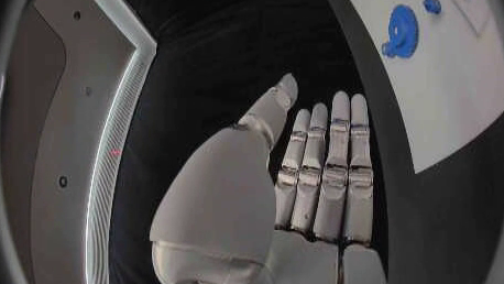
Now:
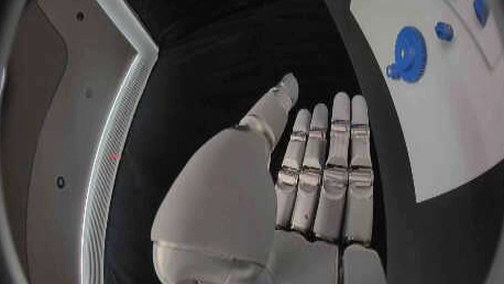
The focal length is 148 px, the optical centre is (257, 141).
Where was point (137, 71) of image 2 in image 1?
[136, 67]
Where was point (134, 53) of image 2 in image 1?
[133, 49]
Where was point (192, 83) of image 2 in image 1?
[191, 76]
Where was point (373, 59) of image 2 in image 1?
[372, 46]
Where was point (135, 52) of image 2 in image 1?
[134, 48]
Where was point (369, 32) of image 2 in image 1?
[367, 18]
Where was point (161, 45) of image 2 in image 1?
[159, 40]
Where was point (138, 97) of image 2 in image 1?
[137, 93]
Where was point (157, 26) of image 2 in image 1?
[155, 22]
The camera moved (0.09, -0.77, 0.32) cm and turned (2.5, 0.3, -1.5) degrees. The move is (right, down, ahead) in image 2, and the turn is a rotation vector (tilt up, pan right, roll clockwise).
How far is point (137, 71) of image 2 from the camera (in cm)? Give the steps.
Match in image 1: (136, 67)
Lens distortion: too large to triangulate
Depth by eye: about 131.2 cm
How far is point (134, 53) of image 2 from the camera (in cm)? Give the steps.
Match in image 1: (133, 49)
Lens distortion: too large to triangulate
Depth by eye: about 127.4 cm
